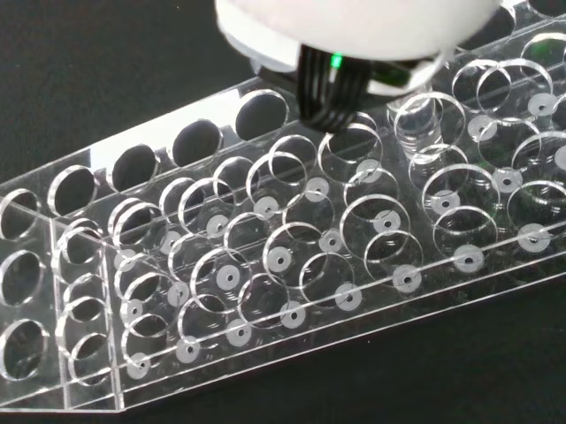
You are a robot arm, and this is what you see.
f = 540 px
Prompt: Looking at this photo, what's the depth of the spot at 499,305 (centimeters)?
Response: 20.0

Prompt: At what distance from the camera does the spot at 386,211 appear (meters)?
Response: 0.224

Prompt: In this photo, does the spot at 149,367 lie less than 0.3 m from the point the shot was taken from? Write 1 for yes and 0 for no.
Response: 1

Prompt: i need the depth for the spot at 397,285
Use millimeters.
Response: 212

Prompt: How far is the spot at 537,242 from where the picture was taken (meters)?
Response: 0.199

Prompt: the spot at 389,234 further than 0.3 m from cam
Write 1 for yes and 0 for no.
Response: 0

